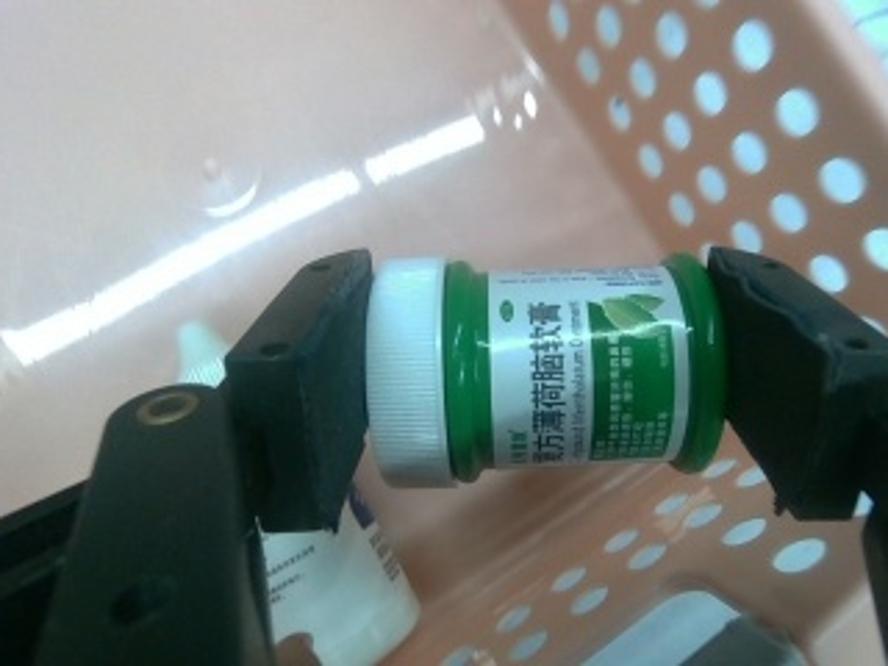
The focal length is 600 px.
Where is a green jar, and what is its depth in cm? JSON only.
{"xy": [542, 367], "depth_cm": 8.4}
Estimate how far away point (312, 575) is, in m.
0.122
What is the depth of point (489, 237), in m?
0.170
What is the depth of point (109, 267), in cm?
15.4
